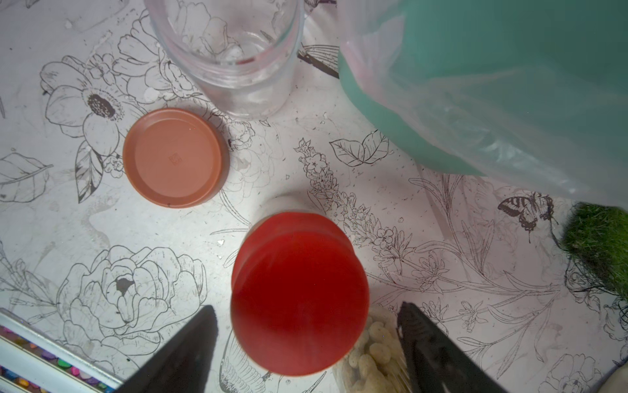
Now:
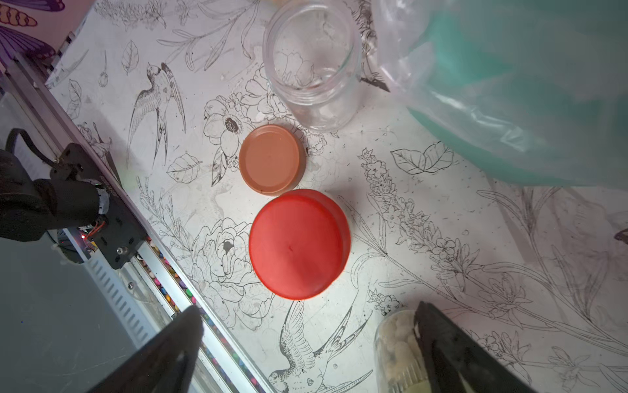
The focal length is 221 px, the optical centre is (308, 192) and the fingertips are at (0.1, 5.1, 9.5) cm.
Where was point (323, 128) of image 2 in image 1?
[250, 116]
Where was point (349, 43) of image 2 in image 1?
[284, 5]
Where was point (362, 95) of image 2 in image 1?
[294, 74]
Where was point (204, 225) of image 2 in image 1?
[75, 263]
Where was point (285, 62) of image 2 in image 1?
[181, 13]
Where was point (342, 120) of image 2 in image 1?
[275, 105]
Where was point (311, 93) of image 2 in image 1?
[236, 72]
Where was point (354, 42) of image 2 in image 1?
[296, 8]
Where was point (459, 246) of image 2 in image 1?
[396, 234]
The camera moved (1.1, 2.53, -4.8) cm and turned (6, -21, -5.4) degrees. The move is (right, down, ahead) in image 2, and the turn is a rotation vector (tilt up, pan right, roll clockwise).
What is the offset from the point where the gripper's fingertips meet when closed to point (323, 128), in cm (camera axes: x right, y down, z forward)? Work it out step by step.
Same point in image 1: (250, 116)
Lens distortion: small
With the camera's turn undone = (250, 116) rotated by (-6, 21, 5.4) degrees = (339, 141)
Shift in x = 339 − 323 = 16 px
Pixels from centre = 339 − 308 = 31 px
Depth = (focal length × move right − pixels from centre × move ahead) ÷ shift = (221 × 1.1 − 31 × (-4.8)) ÷ 16 = (243.1 − (-148.8)) ÷ 16 = 391.9 ÷ 16 = 24.5 cm
Right of the camera ≈ 1.7 cm
Down from the camera ≈ -6.6 cm
Offset = (right, down, depth) − fingertips = (1.7, -6.6, 24.5) − (0.1, 5.1, 9.5) = (1.6, -11.7, 15.0) cm
Between the fingers? no
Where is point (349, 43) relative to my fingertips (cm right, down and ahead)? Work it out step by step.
Same point in image 1: (284, 5)
Lens distortion: small
With the camera's turn undone = (284, 5) rotated by (-6, 21, 5.4) degrees = (381, 38)
Shift in x = 381 − 349 = 32 px
Pixels from centre = 381 − 308 = 73 px
Depth = (focal length × move right − pixels from centre × move ahead) ÷ shift = (221 × 1.1 − 73 × (-4.8)) ÷ 32 = (243.1 − (-350.4)) ÷ 32 = 593.5 ÷ 32 = 18.5 cm
Right of the camera ≈ 3.4 cm
Down from the camera ≈ -11.6 cm
Offset = (right, down, depth) − fingertips = (3.4, -11.6, 18.5) − (0.1, 5.1, 9.5) = (3.3, -16.7, 9.0) cm
Between the fingers? no
